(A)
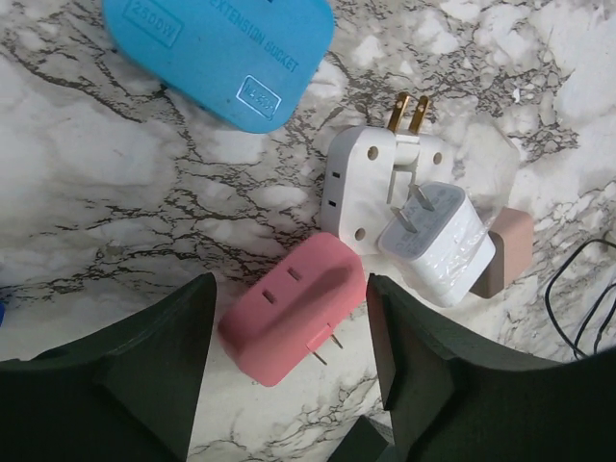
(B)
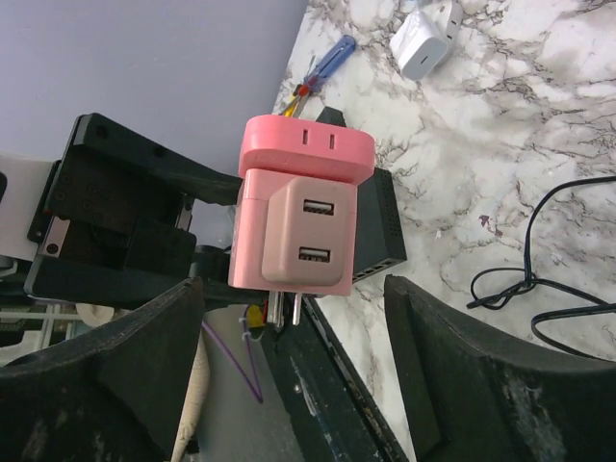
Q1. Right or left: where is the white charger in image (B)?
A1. right

